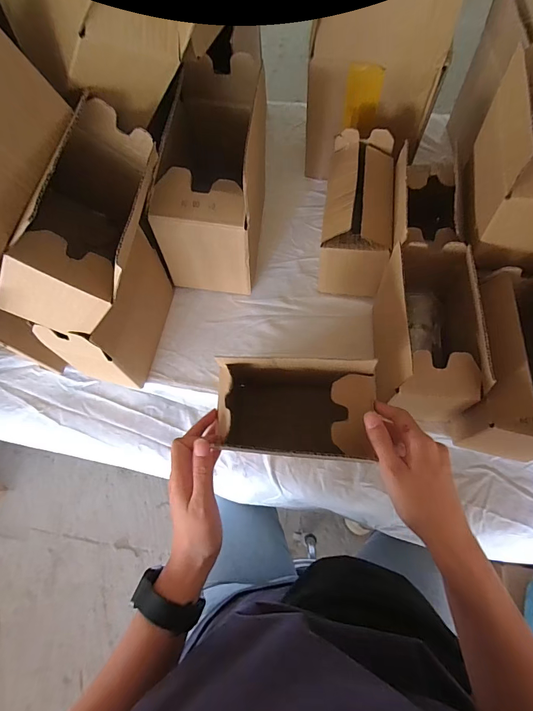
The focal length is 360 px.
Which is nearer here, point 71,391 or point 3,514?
point 71,391

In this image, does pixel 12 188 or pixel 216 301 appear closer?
pixel 12 188

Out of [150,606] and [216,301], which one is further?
[216,301]

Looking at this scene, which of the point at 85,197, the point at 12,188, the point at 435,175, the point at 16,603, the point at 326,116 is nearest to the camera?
the point at 12,188

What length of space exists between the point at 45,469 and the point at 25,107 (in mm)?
1108

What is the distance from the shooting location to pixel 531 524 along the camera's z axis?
459 mm

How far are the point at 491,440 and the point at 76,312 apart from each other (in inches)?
26.84

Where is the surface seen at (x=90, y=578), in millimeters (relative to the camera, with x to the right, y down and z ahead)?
(-490, 619, 1002)

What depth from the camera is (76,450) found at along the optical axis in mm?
529

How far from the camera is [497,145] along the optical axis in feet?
1.313

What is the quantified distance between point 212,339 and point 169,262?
13.5cm

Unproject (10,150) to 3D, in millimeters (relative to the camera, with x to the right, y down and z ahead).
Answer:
(-209, -167, 294)

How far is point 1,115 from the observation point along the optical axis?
11.31 inches

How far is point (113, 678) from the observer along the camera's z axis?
286 mm

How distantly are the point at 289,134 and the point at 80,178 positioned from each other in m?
0.467

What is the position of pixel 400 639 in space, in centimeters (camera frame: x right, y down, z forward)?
(12.5, 26.5, 33.7)

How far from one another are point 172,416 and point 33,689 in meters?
0.940

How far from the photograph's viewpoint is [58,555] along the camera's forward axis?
1029 mm

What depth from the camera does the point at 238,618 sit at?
0.333 m

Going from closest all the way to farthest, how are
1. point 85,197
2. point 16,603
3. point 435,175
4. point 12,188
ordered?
point 12,188 < point 85,197 < point 435,175 < point 16,603

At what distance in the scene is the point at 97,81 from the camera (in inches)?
12.94

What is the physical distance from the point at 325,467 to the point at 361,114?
1.759 feet

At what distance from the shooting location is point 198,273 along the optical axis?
0.571m
